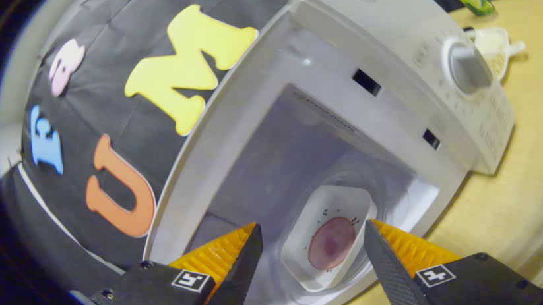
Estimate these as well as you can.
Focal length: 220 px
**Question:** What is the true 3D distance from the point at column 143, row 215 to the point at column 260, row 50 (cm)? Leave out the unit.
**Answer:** 68.8

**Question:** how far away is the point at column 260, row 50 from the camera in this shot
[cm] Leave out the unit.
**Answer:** 10.8

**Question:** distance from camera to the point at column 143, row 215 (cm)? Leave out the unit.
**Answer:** 56.9

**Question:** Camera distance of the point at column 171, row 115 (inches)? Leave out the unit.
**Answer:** 21.0

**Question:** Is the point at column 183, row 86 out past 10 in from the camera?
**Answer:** Yes.

